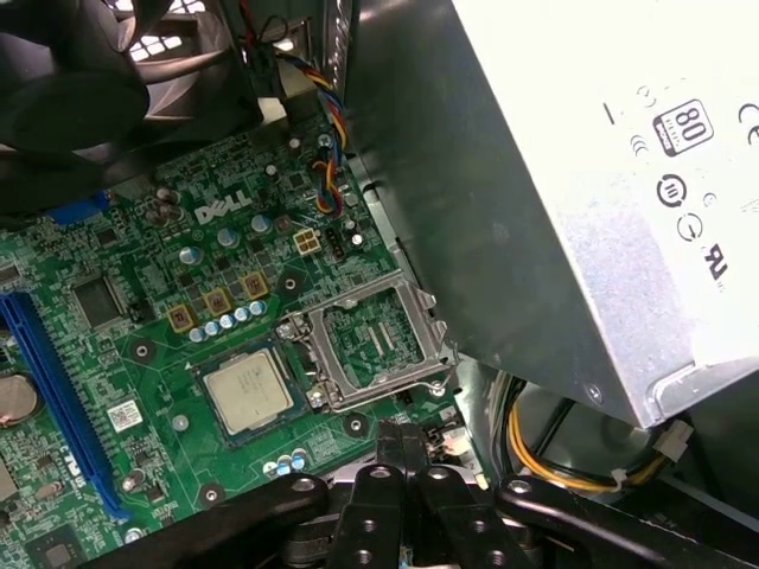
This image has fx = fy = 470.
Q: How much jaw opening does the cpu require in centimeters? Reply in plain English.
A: Somewhere near 3.3 centimeters.
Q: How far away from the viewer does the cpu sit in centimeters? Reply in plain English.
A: 21.7 centimeters, roughly.
